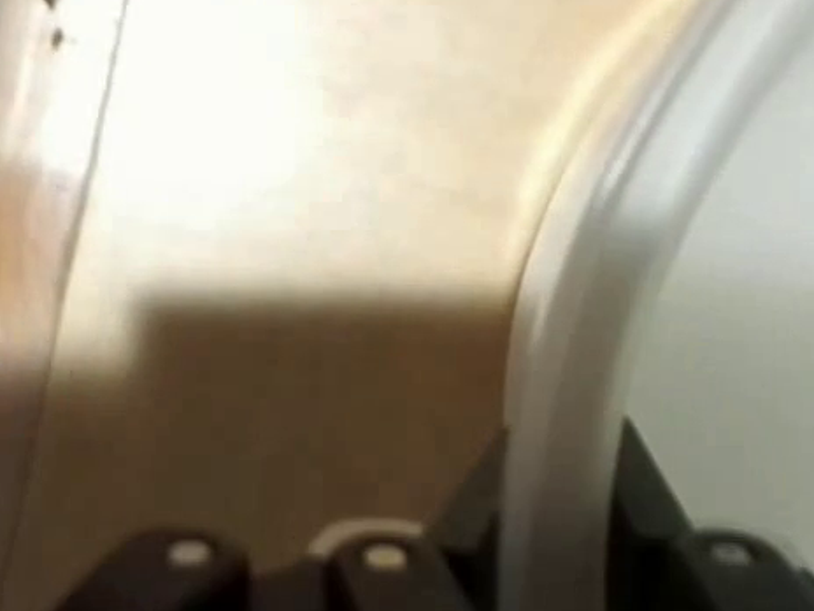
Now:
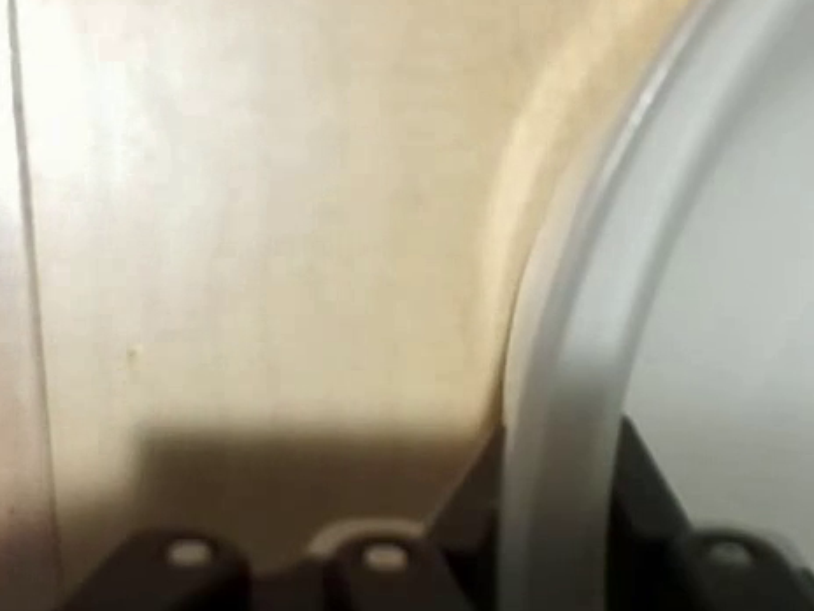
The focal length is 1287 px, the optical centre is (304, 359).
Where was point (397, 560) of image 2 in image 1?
on the gripper
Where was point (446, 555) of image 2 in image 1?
on the gripper
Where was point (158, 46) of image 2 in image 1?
hidden
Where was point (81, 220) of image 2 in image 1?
out of view
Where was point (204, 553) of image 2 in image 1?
on the gripper
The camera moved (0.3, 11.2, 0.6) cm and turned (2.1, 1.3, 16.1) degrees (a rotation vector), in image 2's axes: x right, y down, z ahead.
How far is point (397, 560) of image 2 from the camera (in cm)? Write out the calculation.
Same point in image 1: it moves with the camera, so can't triangulate
Depth by eye ≈ 12.9 cm
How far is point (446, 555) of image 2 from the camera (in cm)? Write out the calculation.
Same point in image 1: it moves with the camera, so can't triangulate
Depth by eye ≈ 13.4 cm
